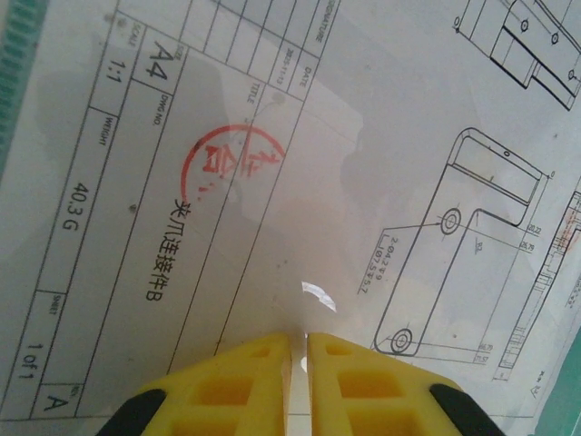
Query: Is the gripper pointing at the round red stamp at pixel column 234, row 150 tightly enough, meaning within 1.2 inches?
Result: no
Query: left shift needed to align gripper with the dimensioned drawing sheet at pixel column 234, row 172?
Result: yes
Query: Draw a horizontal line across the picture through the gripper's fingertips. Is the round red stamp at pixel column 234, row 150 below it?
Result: no
